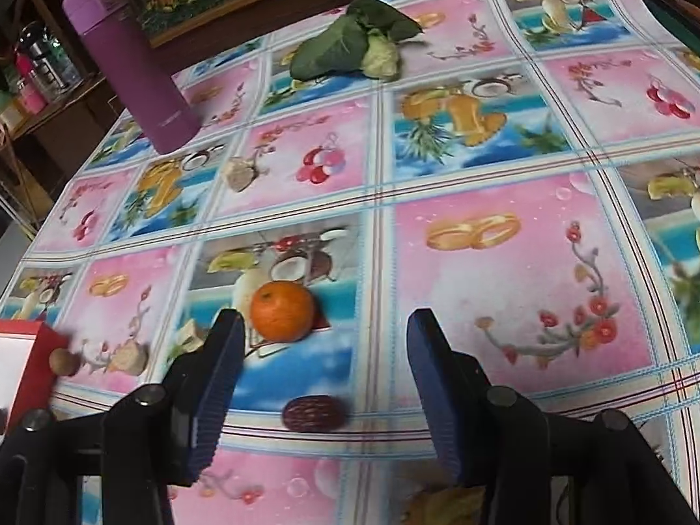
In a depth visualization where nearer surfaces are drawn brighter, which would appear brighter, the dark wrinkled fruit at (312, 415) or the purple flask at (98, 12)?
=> The dark wrinkled fruit
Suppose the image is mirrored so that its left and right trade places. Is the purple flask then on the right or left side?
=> Right
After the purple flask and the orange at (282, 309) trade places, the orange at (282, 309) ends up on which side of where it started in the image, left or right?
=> Left
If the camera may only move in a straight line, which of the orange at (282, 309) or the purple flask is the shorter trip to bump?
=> The orange
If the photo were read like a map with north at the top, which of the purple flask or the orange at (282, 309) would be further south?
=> The orange
